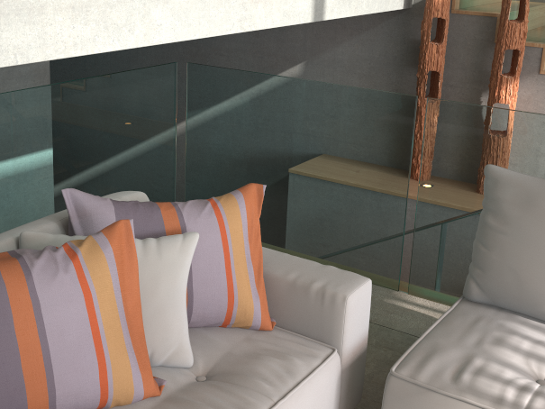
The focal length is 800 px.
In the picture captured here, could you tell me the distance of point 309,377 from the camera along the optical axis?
8.01 feet

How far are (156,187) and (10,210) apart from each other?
103 cm

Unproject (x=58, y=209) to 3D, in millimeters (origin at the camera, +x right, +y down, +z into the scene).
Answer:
(-1026, 24, 3773)

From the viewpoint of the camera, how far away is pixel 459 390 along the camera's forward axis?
7.91 ft

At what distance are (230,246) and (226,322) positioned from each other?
0.84ft

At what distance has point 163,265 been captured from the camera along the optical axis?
2410mm

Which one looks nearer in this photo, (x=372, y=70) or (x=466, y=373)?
(x=466, y=373)

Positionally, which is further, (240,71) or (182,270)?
(240,71)

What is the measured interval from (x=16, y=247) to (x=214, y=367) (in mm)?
703

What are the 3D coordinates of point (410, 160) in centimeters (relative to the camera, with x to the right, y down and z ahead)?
(65, -21, 378)

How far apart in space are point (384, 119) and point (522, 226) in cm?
112

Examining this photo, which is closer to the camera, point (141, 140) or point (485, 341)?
point (485, 341)

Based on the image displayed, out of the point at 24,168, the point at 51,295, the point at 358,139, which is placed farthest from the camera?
the point at 358,139

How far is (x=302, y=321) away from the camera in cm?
268

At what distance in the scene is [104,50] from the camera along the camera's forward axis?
122 inches

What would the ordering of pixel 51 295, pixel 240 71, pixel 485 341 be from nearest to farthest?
1. pixel 51 295
2. pixel 485 341
3. pixel 240 71

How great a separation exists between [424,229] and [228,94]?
1.25 m

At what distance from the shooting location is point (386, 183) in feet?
12.7

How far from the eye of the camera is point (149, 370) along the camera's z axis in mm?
2247

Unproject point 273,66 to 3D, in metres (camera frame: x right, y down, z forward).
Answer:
(0.01, -1.12, 6.40)

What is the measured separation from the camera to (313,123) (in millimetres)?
3994

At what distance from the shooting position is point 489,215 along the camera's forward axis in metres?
2.92

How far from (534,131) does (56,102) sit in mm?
2125
